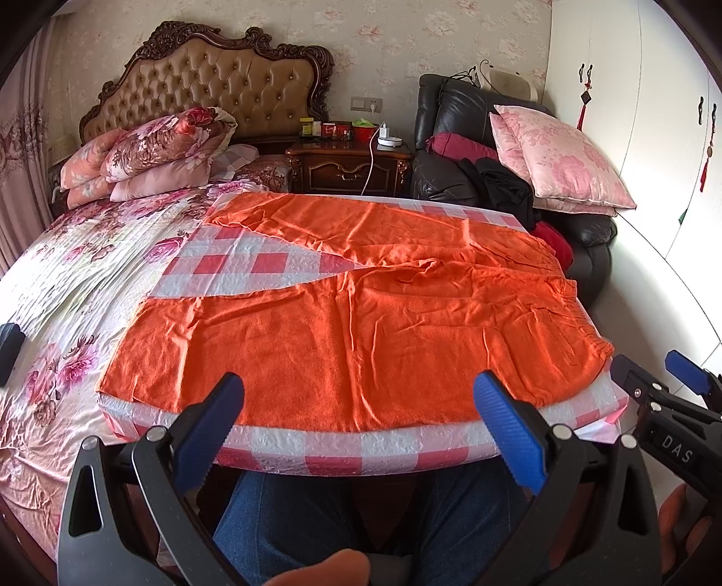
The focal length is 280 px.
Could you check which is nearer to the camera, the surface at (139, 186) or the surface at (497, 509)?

The surface at (497, 509)

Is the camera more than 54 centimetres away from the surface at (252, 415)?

No

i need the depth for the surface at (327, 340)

34.7 centimetres

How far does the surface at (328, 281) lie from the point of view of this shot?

41.3 centimetres

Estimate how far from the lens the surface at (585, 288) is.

85.4 centimetres

